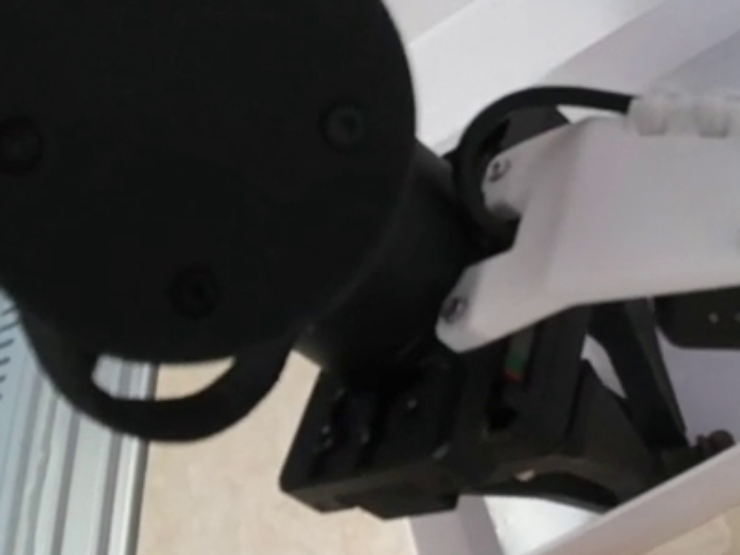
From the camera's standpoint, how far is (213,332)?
115 millimetres

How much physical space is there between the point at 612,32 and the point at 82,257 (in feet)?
0.94

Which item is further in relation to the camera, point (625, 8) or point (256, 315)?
point (625, 8)

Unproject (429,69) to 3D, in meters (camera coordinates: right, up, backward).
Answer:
(0.026, 0.092, -0.415)

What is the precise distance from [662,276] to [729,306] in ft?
0.05

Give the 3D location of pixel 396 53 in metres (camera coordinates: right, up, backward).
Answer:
(0.003, 0.027, -0.114)

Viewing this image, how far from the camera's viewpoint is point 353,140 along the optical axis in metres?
0.12

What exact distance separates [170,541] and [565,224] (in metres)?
0.24

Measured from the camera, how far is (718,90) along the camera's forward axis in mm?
328

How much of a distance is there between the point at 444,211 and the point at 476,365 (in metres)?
0.03

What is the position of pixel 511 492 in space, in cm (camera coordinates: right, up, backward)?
(3.8, -5.7, -24.8)

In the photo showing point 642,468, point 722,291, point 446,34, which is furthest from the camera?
point 446,34

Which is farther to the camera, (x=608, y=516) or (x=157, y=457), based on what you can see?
(x=157, y=457)

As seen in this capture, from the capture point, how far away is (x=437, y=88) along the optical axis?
16.00 inches

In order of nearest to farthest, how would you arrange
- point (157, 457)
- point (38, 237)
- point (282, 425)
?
point (38, 237) < point (282, 425) < point (157, 457)

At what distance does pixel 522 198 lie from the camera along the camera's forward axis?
0.663 ft

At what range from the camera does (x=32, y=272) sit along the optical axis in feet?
0.35

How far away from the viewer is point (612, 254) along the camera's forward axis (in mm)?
172

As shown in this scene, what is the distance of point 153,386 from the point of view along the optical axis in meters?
0.41

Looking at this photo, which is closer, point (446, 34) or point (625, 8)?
point (625, 8)

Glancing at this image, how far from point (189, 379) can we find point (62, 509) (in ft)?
0.28

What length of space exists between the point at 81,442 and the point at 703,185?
33.3 centimetres

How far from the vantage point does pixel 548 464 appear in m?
0.20
